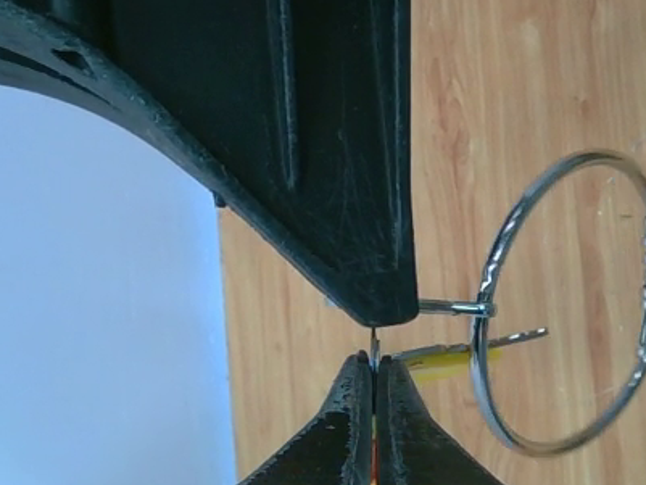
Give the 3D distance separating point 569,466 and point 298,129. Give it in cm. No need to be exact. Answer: 35
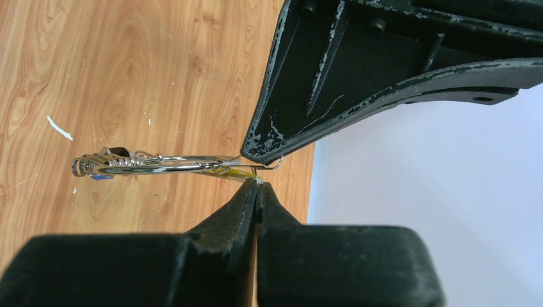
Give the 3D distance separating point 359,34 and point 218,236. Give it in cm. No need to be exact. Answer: 10
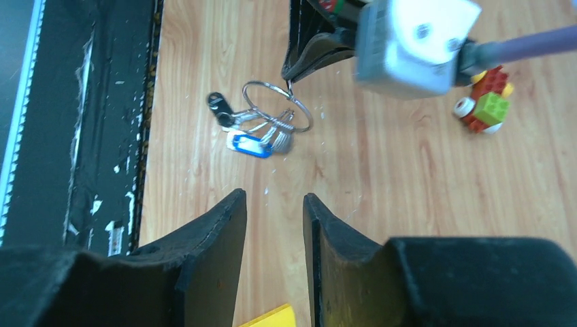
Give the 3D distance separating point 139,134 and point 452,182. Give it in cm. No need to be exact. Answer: 41
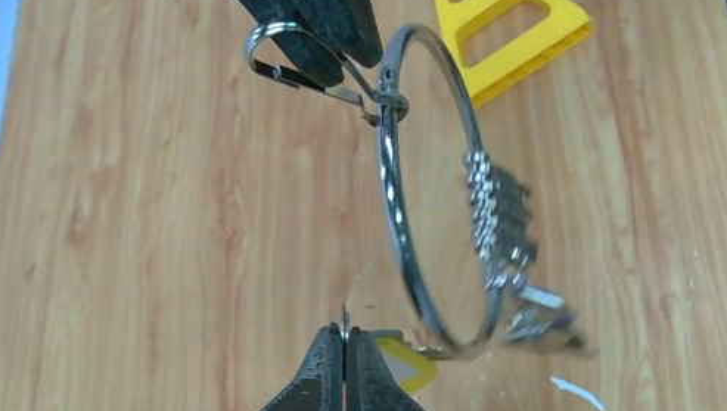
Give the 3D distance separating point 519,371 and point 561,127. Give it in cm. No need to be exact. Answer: 16
